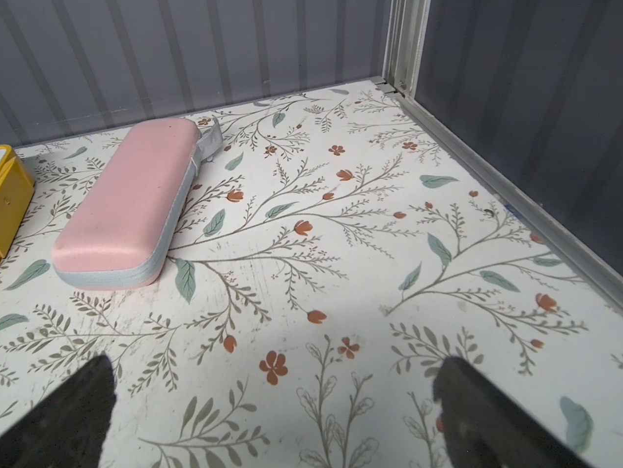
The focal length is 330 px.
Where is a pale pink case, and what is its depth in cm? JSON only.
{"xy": [112, 244], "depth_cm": 22.4}
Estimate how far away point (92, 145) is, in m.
0.410
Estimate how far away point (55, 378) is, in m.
0.202
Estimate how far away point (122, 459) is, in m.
0.169
